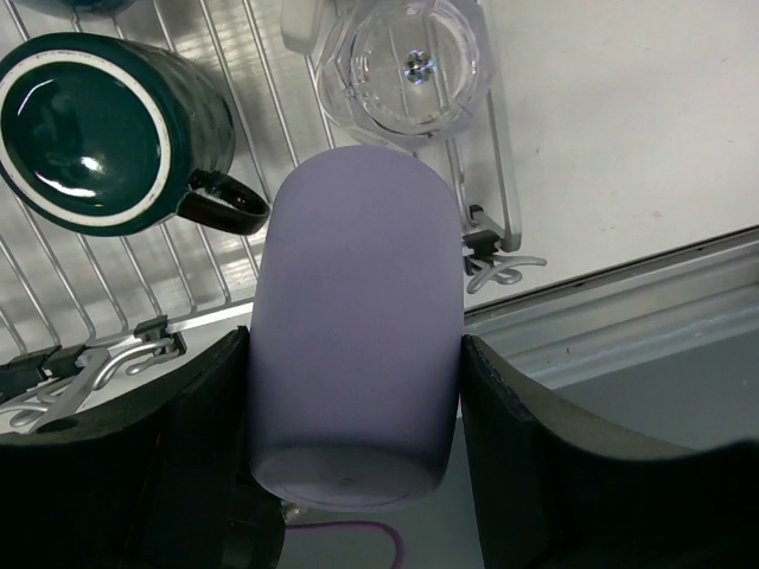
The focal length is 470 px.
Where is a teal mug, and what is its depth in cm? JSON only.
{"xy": [116, 130], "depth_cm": 18.8}
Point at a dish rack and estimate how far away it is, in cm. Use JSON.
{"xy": [75, 291], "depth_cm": 34.3}
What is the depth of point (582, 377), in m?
0.422
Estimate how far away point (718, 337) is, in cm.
42.3
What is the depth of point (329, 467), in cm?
11.8
